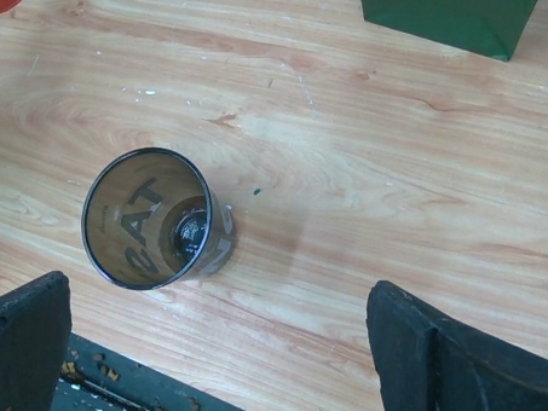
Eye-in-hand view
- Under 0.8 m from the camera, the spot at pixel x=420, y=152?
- Yes
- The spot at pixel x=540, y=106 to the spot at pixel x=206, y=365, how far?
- 0.30 m
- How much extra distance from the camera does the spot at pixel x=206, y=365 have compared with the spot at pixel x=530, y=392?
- 0.31 m
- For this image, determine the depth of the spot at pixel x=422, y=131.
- 0.38 m
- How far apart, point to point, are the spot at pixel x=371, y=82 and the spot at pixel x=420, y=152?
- 0.06 m
